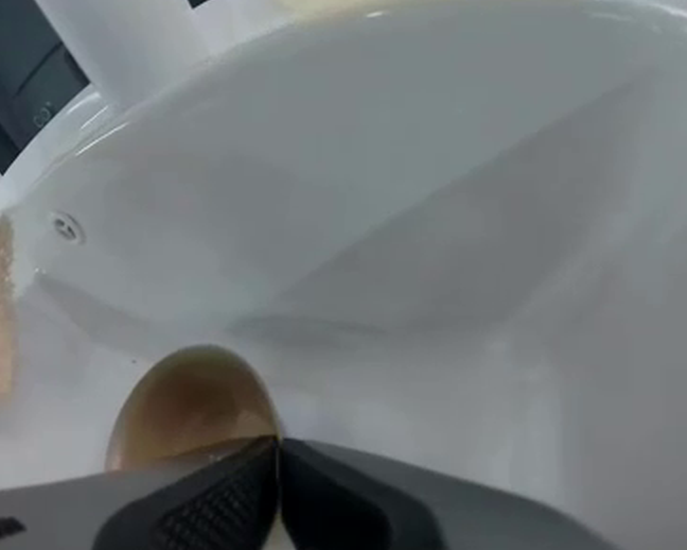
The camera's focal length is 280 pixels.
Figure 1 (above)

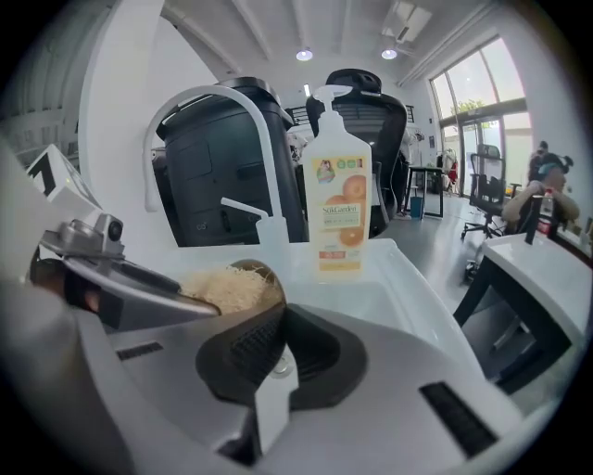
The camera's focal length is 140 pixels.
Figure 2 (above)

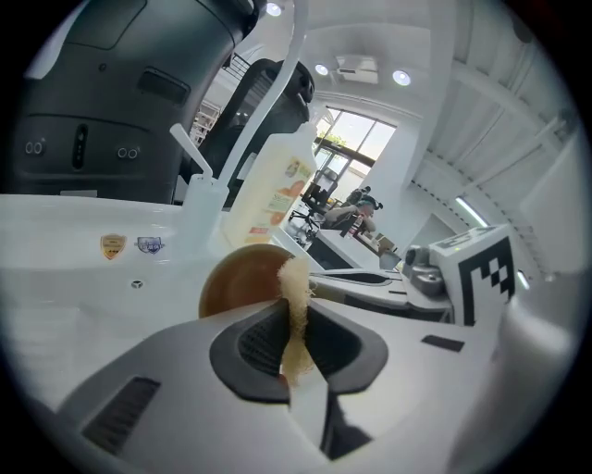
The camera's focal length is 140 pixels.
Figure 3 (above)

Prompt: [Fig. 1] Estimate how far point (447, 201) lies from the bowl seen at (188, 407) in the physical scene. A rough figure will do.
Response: 150mm

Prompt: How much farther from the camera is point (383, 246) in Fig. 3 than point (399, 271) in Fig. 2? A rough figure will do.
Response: 3703mm

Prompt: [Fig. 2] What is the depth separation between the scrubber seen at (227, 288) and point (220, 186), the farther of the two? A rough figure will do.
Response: 361mm

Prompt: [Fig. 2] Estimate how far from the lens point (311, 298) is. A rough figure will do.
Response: 252mm

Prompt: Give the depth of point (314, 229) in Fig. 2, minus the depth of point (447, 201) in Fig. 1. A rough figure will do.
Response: 125mm

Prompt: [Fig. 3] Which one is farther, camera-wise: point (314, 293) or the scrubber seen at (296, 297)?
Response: point (314, 293)

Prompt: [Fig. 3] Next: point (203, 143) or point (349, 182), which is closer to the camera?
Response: point (203, 143)

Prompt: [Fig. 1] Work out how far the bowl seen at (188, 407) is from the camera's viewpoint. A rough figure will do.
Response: 125mm

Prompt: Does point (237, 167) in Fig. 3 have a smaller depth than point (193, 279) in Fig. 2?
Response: no

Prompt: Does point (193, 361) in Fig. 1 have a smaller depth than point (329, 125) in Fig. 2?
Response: yes

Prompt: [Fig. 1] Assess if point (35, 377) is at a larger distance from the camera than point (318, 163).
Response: yes

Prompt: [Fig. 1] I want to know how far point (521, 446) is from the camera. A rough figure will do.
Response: 111mm

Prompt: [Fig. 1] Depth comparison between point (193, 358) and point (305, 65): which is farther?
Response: point (193, 358)

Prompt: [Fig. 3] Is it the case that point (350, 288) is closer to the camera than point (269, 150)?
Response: yes

